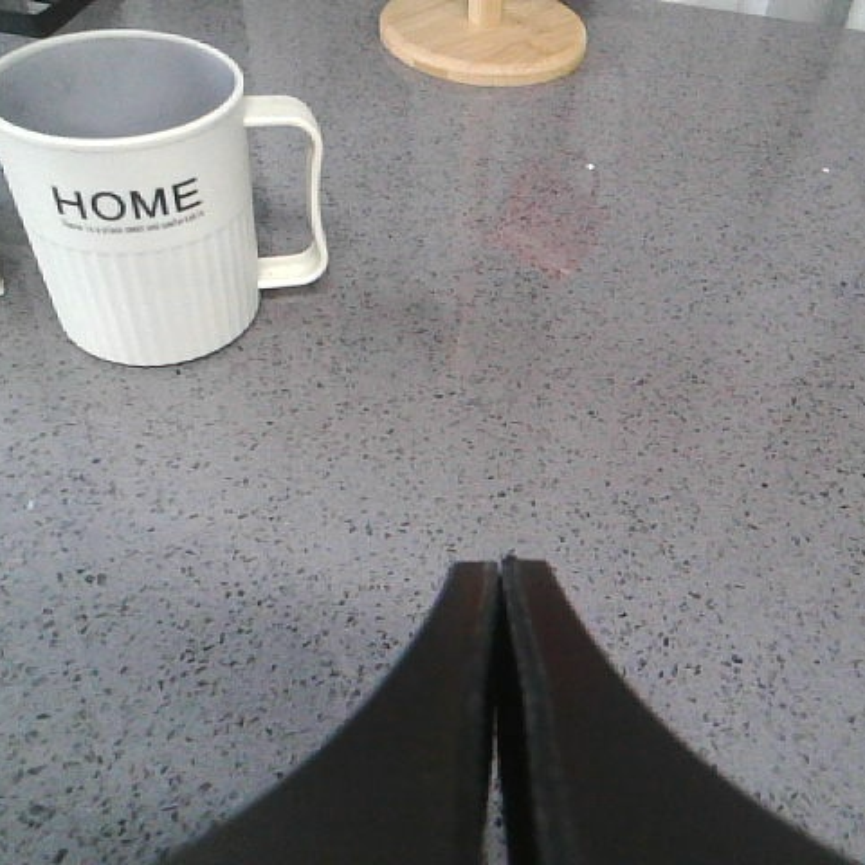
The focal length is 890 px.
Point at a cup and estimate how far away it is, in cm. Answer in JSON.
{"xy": [164, 179], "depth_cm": 28.7}
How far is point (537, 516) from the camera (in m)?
0.308
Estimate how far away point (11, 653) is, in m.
0.256
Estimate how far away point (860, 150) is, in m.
0.518
